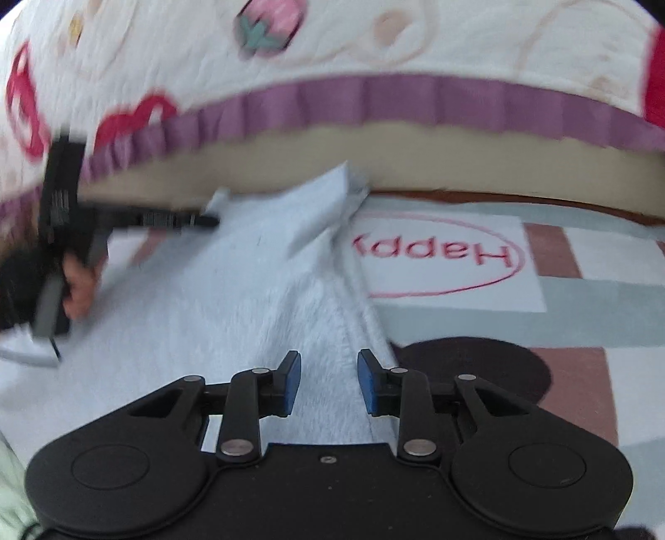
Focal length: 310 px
extra depth of the spot at pixel (x=254, y=169) over the patterned rug located at (x=582, y=291): 13.7 centimetres
the spot at pixel (x=422, y=104) → the patterned rug located at (x=582, y=291) length: 19.4 centimetres
Distance (the spot at pixel (x=439, y=286), the spot at pixel (x=344, y=98)): 17.4 centimetres
the spot at pixel (x=422, y=104)/the spot at pixel (x=351, y=192) closer to camera: the spot at pixel (x=422, y=104)
camera depth of the spot at pixel (x=204, y=152): 30.7 centimetres
nearer of the spot at pixel (x=281, y=115) and the spot at pixel (x=439, y=286): the spot at pixel (x=439, y=286)
depth to the spot at pixel (x=344, y=98): 22.9 centimetres
